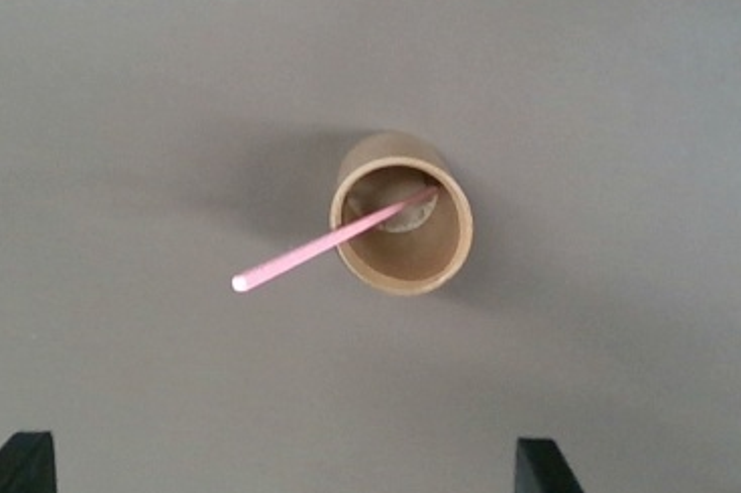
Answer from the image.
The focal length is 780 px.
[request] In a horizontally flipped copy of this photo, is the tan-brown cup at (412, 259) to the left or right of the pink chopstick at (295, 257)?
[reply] left
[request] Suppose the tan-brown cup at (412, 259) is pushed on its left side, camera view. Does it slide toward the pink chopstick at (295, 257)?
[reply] no
